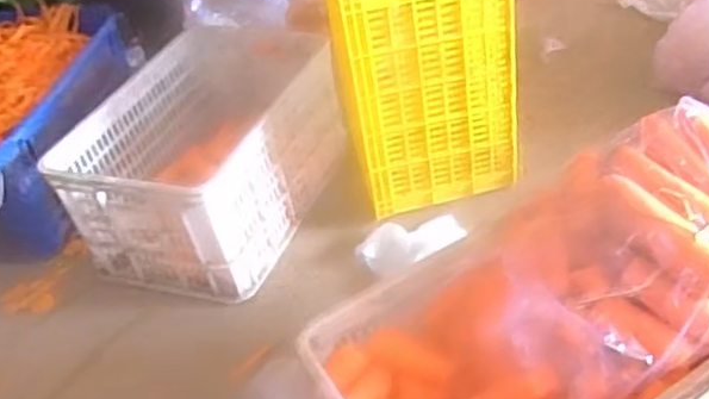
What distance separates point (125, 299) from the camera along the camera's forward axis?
147.3cm

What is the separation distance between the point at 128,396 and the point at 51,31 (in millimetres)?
927

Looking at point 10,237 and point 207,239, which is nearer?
point 207,239

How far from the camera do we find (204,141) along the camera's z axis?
169.3cm

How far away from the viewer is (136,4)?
194.5cm

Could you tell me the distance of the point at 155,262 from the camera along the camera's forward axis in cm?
146.0

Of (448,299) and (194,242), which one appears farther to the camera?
(194,242)

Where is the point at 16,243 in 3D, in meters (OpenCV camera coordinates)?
(-0.648, 0.082, 1.567)

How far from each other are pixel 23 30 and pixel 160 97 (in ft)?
1.417

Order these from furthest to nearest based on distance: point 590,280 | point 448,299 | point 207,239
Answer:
1. point 207,239
2. point 448,299
3. point 590,280

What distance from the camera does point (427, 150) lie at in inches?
57.75

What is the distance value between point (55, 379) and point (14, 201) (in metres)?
0.368

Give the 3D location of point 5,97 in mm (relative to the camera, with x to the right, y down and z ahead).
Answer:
(-684, -208, 1593)

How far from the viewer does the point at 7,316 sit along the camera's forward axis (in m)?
1.463

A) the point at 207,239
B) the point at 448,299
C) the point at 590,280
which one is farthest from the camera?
the point at 207,239

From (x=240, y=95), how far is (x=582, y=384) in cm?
114.0

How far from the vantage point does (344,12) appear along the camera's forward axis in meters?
1.243

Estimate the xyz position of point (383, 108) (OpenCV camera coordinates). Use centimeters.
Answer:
(5.8, -16.7, 138.3)

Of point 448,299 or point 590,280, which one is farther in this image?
point 448,299

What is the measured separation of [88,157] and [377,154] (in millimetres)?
524

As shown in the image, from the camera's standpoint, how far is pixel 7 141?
1502 millimetres

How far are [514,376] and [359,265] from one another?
0.626 m

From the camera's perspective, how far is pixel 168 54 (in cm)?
172.8
